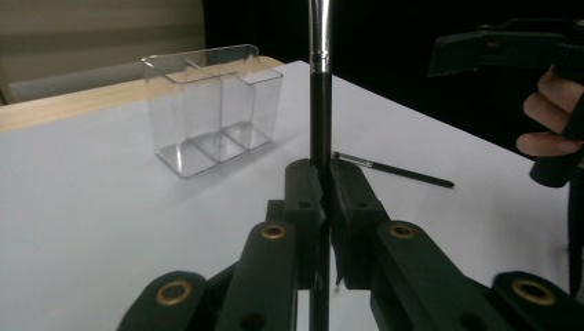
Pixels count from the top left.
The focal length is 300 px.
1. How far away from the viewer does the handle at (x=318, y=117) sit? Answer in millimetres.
approx. 90 millimetres
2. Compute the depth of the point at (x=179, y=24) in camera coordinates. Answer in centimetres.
approx. 149.2 centimetres
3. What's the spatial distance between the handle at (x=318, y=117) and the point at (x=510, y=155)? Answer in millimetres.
approx. 489 millimetres
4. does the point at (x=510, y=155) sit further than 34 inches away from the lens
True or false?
false
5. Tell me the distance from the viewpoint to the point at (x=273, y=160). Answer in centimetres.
approx. 34.2 centimetres
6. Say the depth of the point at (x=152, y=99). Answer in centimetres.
approx. 26.9 centimetres
